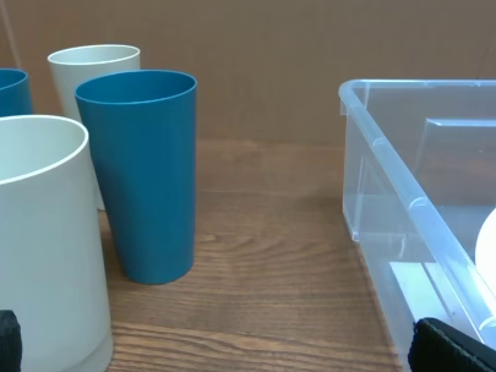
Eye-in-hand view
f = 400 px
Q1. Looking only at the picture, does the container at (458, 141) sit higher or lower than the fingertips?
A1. higher

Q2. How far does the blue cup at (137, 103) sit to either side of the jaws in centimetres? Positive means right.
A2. -5

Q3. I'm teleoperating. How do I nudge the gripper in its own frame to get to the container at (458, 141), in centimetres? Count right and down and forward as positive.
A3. [24, 6, 31]

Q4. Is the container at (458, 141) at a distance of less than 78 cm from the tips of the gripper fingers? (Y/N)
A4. Y

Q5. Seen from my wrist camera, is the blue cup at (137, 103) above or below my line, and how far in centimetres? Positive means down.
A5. -1

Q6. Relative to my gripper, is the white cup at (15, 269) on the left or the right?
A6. left

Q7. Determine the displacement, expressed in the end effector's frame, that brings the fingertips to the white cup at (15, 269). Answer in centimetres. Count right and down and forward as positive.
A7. [-10, 5, 8]

